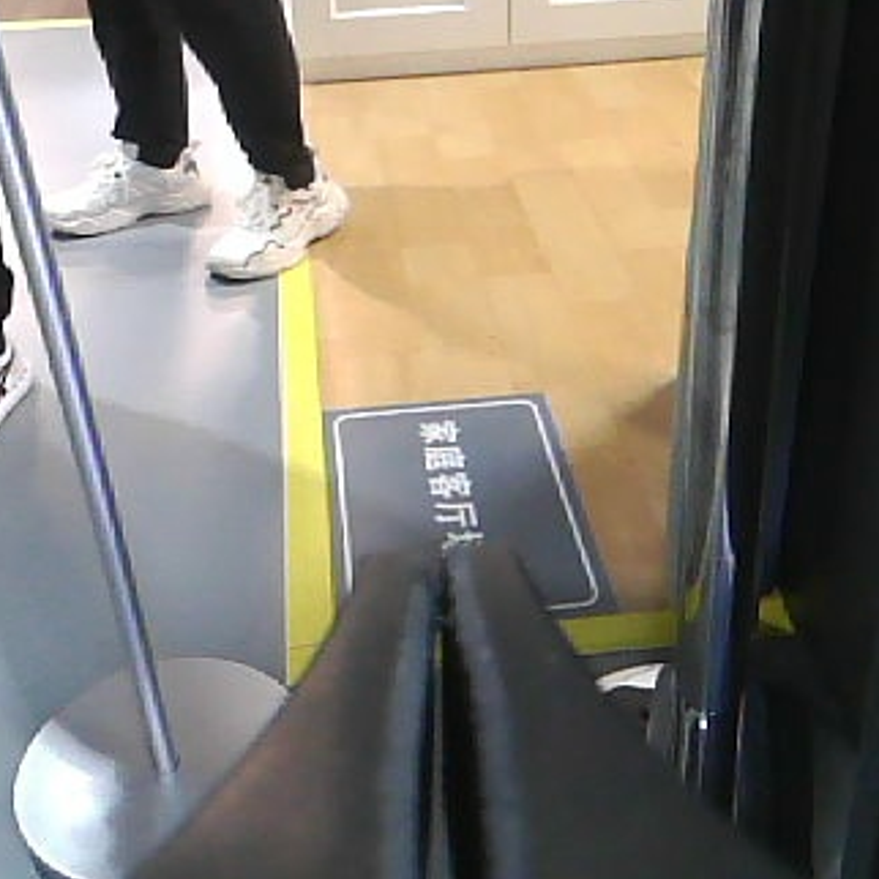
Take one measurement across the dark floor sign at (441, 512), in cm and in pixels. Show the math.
Actual size ≈ 29.7 cm
Endpoints: (339, 521), (578, 501)
Size in pixels = sqrt((578 - 339)^2 + (521 - 501)^2) = 240 px
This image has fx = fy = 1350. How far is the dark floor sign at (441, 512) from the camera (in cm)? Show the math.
Distance = focal length * actual size / size in pixels = 1350 * 29.7 / 240 = 167.1 cm
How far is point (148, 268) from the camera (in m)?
2.291
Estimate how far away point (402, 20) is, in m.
3.036
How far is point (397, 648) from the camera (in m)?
0.096
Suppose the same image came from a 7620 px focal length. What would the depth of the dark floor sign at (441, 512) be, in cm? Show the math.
Distance = focal length * actual size / size in pixels = 7620 * 29.7 / 240 = 943.0 cm
